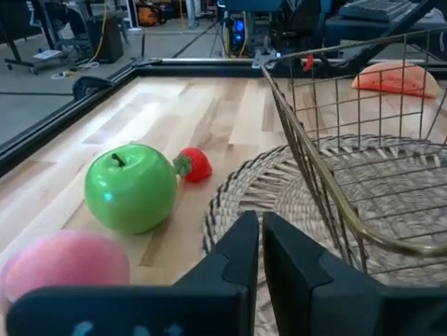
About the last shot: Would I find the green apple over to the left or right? left
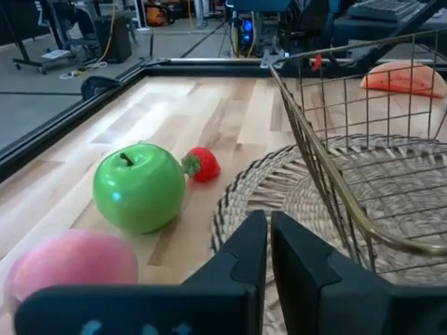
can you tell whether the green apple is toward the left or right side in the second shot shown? left
